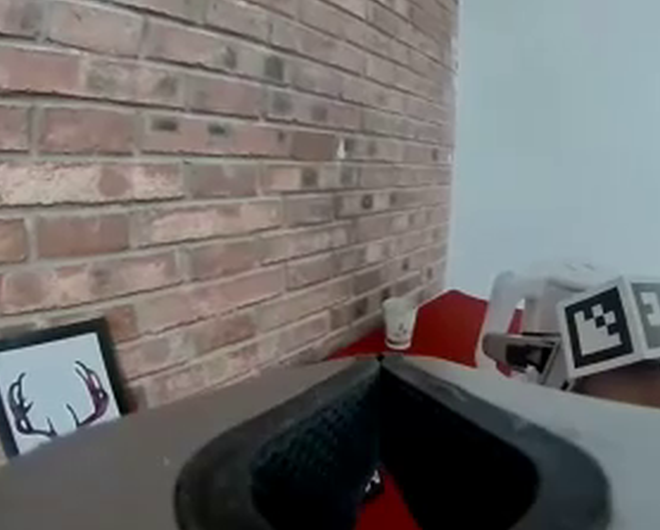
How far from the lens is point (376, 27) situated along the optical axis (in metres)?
0.637

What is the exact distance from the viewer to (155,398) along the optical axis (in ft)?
1.621

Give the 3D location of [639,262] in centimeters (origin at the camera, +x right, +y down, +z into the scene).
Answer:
(82.5, 3.3, 77.3)

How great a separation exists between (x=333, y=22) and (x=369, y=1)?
13.0 cm

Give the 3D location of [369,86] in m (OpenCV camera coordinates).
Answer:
(0.076, -0.362, 0.666)

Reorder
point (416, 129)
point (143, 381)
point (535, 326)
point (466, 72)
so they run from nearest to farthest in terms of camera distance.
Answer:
point (535, 326) → point (143, 381) → point (416, 129) → point (466, 72)

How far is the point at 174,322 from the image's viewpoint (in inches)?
19.39

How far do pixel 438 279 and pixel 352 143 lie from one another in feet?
1.931

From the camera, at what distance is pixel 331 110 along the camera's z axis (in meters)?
0.609

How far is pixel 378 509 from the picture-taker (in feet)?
1.448

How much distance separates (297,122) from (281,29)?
0.154 metres

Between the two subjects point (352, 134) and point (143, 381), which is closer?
point (143, 381)

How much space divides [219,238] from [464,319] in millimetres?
656

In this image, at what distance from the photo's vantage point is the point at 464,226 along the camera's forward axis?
1.055m

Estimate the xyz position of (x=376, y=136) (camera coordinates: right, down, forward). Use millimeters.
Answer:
(97, -271, 721)

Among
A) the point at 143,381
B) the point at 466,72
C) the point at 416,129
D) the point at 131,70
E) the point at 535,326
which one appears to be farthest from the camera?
the point at 466,72

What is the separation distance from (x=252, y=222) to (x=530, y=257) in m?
0.814

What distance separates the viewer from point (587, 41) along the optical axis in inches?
27.39

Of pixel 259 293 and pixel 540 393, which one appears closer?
pixel 540 393

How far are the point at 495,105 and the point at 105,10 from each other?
0.970 metres

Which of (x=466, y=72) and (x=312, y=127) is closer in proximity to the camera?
(x=312, y=127)

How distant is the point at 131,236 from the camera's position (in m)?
0.422

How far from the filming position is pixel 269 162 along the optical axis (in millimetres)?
543
